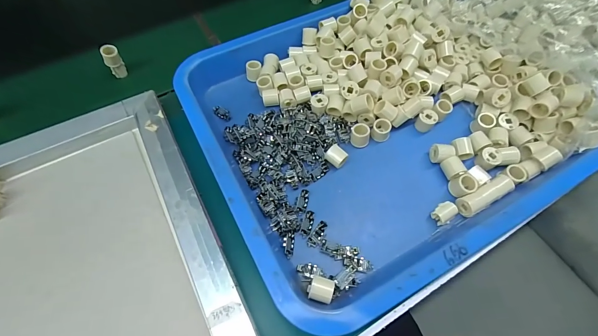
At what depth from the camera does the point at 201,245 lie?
0.262 meters

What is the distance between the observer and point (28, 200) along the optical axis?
0.986 feet

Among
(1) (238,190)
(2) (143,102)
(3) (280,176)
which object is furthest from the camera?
(2) (143,102)

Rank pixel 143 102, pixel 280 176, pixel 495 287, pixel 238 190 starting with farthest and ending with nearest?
pixel 495 287 > pixel 143 102 > pixel 280 176 > pixel 238 190

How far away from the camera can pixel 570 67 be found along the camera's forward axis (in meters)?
0.326

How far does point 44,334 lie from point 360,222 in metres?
0.355

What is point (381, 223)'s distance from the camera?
0.292 meters

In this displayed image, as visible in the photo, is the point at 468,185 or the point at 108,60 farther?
the point at 108,60

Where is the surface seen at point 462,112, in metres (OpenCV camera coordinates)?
(0.194, -0.066, 0.351)

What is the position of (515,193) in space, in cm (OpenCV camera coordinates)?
(21.2, 2.5, 28.9)

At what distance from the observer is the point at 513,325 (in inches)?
40.14

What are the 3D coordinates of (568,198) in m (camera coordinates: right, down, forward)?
(0.806, 0.090, 0.883)

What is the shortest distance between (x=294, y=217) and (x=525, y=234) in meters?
1.105

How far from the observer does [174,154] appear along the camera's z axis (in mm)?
307

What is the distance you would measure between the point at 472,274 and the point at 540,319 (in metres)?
0.223

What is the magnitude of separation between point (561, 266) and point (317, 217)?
1.109m

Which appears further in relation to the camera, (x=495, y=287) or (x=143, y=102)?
(x=495, y=287)

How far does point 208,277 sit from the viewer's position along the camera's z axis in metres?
0.248

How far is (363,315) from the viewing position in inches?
8.76

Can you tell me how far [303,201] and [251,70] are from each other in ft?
0.619

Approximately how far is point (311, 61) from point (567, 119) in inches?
11.38

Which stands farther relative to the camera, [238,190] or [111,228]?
[111,228]

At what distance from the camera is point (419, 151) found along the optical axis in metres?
0.329
